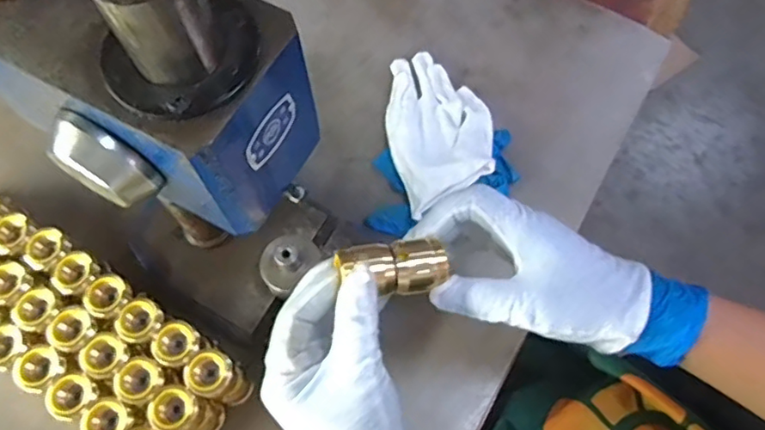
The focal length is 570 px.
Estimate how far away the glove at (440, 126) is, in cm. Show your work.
Endpoints: (418, 52), (418, 220)
Actual size ≈ 15.8 cm
Size in the image = 220 − 52 = 168 px
Depth = focal length × actual size / size in the image = 570 × 15.8 / 168 = 53.6 cm
